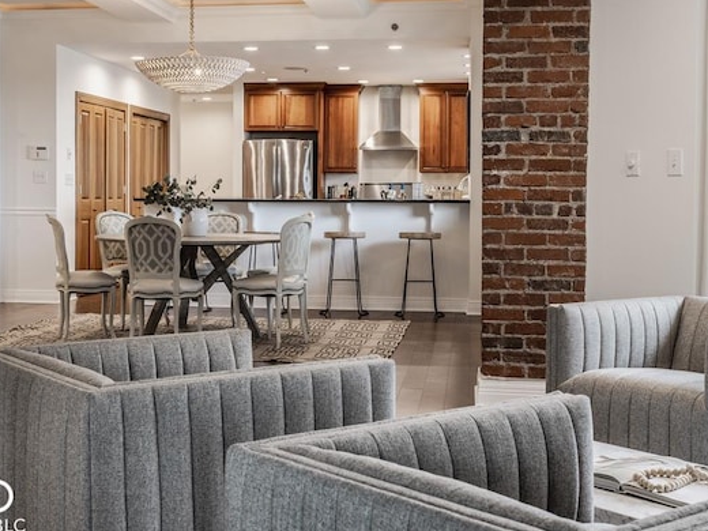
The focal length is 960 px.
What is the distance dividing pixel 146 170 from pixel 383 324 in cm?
497

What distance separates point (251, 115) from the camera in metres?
11.9

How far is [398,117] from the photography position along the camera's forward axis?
39.5 feet

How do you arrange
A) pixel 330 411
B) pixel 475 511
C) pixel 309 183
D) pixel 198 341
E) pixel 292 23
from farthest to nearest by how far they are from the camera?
1. pixel 309 183
2. pixel 292 23
3. pixel 198 341
4. pixel 330 411
5. pixel 475 511

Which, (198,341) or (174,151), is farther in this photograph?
(174,151)

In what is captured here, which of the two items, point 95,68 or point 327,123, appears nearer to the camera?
point 95,68

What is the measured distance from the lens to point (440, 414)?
174 centimetres

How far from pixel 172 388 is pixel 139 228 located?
4.39 metres

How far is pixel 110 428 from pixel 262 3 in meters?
7.38

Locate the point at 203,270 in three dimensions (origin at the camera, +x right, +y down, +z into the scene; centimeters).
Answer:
(-121, 4, 773)

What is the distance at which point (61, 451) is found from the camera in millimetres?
1915

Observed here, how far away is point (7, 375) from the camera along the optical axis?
7.02 feet

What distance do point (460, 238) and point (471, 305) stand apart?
0.66 meters

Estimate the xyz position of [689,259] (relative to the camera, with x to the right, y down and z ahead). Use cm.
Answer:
(158, -3, 456)

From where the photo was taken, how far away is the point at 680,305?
3992 mm

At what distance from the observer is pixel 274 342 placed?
6.96 m

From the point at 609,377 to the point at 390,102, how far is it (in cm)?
891

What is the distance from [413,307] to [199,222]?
2.62 m

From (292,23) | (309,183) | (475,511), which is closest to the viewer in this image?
(475,511)

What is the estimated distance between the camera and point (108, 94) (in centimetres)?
1044

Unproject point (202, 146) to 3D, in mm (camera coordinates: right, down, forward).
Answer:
(-2167, -1701, 13712)

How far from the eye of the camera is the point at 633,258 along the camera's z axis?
458cm

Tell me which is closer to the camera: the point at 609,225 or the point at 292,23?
the point at 609,225
